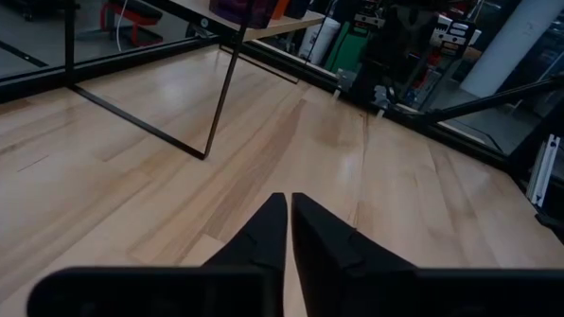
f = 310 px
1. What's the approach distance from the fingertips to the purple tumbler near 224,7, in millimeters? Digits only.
223
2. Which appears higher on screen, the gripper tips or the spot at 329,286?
the gripper tips
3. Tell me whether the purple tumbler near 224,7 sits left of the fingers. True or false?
true
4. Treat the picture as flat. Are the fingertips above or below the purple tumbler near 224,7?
below
